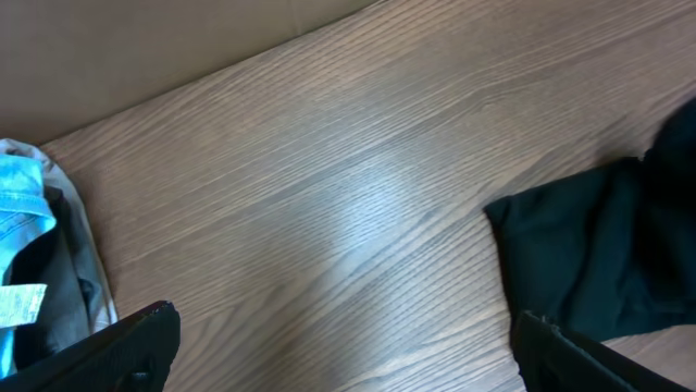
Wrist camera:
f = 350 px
my fingertips and the small white tag at (23, 295): how far apart? Report lengths in cm.
I'd put it at 26.3 centimetres.
Determine the left-right offset of the light blue garment at (27, 219) from the fingertips. Report lengths in cm.
It's 23.9 centimetres to the left.
Sideways, where's the fabric at (595, 232) compared to the fingertips? Report lengths in cm.
About 26.0 centimetres to the right, I think.
Does the TCP fall short of the light blue garment at (27, 219) after 29 centimetres along its heading? (Y/N)
N.
Camera-to-fabric at (595, 232) range? Report lengths in cm.
Roughly 36.9 centimetres from the viewpoint.
